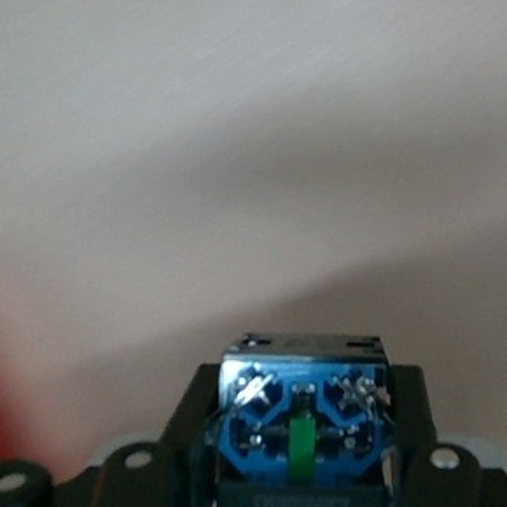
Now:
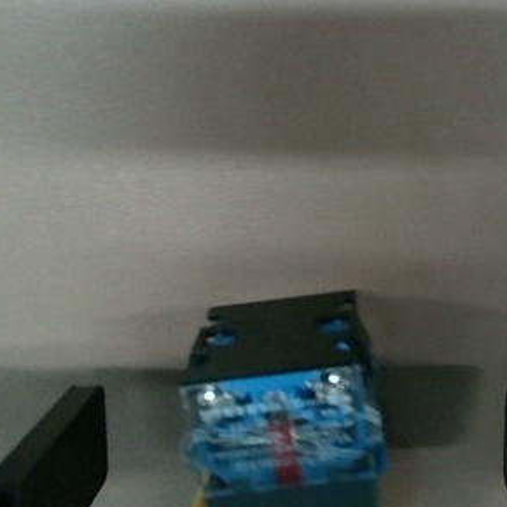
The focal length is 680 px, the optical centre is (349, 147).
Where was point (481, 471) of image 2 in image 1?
out of view
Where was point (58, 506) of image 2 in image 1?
on the gripper
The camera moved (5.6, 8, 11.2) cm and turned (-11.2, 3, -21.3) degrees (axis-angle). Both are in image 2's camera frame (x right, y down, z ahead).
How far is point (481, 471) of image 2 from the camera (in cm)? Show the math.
Same point in image 1: out of view, so can't triangulate
Depth ≈ 16.4 cm
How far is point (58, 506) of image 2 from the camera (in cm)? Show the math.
Same point in image 1: it moves with the camera, so can't triangulate
Depth ≈ 12.6 cm
